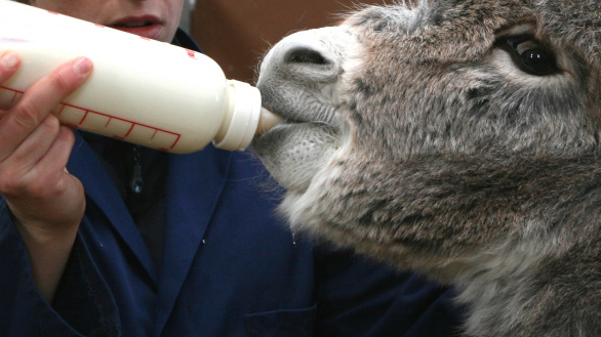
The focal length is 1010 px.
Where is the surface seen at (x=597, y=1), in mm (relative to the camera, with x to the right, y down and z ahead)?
(507, -286, 1720)

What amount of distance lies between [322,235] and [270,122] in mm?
218

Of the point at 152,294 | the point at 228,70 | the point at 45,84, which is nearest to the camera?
the point at 45,84

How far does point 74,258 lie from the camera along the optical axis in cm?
164

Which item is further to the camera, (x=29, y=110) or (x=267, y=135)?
(x=267, y=135)

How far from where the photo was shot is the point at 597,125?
1678 mm

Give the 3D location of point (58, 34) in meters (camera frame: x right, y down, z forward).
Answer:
(-0.35, -0.20, 1.47)

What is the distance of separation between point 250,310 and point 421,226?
0.62 metres

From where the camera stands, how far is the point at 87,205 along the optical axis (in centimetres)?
208

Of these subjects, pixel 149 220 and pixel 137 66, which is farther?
pixel 149 220

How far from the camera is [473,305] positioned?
5.94 feet

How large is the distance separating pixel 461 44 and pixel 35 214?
76 centimetres

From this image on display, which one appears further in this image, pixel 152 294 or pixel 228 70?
pixel 228 70

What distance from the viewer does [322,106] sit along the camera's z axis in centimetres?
169

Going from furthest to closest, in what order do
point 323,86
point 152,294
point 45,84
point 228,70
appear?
1. point 228,70
2. point 152,294
3. point 323,86
4. point 45,84

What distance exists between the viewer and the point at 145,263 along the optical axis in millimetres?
2106

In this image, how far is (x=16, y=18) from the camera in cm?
145

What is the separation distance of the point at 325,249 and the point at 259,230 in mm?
166

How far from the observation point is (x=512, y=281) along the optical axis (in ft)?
5.66

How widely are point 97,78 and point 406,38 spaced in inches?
22.4

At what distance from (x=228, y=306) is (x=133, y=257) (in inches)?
9.0

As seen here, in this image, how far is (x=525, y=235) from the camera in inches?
65.5

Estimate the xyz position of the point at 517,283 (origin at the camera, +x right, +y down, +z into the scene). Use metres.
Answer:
(0.37, 0.19, 1.72)
